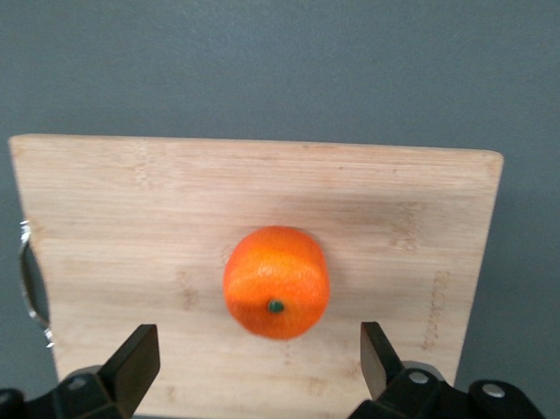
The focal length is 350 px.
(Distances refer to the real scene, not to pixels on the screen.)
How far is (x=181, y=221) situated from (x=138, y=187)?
37 mm

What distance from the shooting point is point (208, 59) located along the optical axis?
22.7 centimetres

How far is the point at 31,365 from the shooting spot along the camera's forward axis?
0.303 m

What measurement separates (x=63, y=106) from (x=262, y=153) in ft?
0.468

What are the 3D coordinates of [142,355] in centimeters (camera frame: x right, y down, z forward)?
(-5.3, 5.7, 13.3)

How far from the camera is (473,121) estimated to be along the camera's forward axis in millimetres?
229

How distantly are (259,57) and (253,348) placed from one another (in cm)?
21.5

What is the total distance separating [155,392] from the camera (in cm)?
29.3

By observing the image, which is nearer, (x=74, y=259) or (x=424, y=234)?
(x=424, y=234)

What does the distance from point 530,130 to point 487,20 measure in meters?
0.077

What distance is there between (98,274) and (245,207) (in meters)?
0.128

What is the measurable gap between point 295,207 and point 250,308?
7.5 cm

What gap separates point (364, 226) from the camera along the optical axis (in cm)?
23.9

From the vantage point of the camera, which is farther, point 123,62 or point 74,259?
point 74,259

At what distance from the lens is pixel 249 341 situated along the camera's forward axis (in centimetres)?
27.2

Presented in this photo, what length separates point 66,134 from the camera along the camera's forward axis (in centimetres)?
24.5

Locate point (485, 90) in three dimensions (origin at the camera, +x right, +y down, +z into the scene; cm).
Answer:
(13.3, -7.7, 22.3)

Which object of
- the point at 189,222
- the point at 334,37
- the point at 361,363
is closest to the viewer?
the point at 361,363

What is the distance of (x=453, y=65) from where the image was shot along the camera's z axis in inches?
8.67

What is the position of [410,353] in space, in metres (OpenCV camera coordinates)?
(0.102, 0.112, 0.267)

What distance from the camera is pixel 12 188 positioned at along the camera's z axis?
0.259 m

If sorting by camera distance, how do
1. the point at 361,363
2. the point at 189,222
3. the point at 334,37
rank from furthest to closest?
1. the point at 189,222
2. the point at 334,37
3. the point at 361,363

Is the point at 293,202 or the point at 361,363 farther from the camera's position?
the point at 293,202
